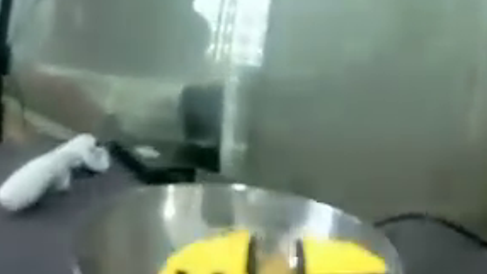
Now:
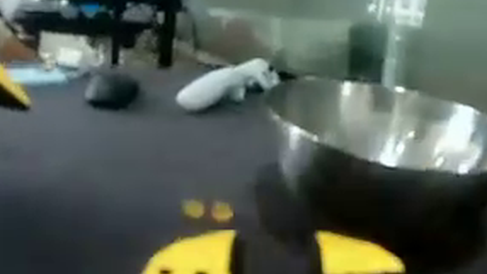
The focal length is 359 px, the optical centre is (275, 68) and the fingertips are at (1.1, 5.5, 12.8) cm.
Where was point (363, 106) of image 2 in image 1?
[196, 222]
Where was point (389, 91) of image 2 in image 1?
[228, 185]
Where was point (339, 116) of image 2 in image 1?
[168, 237]
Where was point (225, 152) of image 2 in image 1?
[57, 265]
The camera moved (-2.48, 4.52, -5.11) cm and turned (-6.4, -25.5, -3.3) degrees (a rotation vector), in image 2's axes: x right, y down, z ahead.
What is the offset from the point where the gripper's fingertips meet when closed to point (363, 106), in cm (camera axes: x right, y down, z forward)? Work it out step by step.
Same point in image 1: (196, 222)
Lens distortion: too large to triangulate
Depth ≈ 33.1 cm
Right of the camera ≈ 8.3 cm
Down from the camera ≈ 3.6 cm
Offset = (right, down, depth) - fingertips = (8.3, 3.6, 33.1) - (1.1, 5.5, 12.8) = (7.2, -1.9, 20.3) cm
Between the fingers? no
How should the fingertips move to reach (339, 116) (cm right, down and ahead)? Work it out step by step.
Same point in image 1: (168, 237)
Lens distortion: too large to triangulate
Depth ≈ 32.1 cm
Right of the camera = (x - centre x) × depth / focal length = (339 - 275) × 32.1 / 359 = 5.7 cm
Down from the camera = (y - centre y) × depth / focal length = (116 - 68) × 32.1 / 359 = 4.3 cm
Offset = (right, down, depth) - fingertips = (5.7, 4.3, 32.1) - (1.1, 5.5, 12.8) = (4.6, -1.2, 19.3) cm
Between the fingers? no
